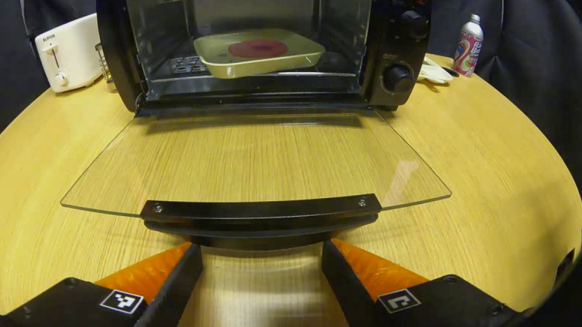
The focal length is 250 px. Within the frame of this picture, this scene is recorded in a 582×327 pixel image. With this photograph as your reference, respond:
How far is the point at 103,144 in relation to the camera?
0.21 m

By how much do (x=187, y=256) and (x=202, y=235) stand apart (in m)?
0.02

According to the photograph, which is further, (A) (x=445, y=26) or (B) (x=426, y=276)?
(A) (x=445, y=26)

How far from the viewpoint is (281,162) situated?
20.9 centimetres

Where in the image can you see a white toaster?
[68, 62]

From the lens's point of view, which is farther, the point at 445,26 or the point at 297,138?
the point at 445,26

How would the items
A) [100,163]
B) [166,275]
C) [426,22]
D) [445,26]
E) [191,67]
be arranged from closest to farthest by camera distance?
[166,275] < [426,22] < [100,163] < [191,67] < [445,26]

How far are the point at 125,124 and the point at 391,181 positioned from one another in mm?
299

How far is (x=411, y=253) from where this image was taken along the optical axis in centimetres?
14.8

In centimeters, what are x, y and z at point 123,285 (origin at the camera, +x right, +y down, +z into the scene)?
(-7.3, 6.6, 7.6)

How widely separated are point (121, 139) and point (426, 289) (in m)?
0.30

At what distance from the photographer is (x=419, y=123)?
0.856 feet

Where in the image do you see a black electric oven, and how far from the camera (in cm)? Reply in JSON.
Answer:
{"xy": [397, 28], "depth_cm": 17.3}

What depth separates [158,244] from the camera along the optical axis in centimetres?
14.4

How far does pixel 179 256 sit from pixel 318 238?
0.264 feet

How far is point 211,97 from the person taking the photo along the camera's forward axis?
0.754 ft

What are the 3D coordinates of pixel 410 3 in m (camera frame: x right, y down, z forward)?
(0.117, -0.161, 0.152)

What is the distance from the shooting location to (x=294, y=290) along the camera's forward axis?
0.13 m

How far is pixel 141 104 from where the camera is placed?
21.8 cm
